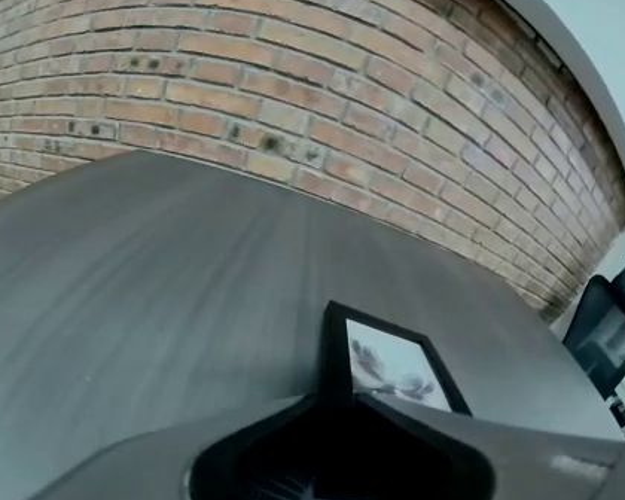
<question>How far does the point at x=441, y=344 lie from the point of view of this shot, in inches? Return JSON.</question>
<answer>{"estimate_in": 9.1}</answer>
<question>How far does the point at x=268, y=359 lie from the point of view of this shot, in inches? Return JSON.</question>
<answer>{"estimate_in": 6.3}</answer>
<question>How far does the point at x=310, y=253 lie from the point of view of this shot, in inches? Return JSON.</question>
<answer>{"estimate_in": 12.7}</answer>
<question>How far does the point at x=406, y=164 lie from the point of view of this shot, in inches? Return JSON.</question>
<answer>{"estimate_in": 21.1}</answer>
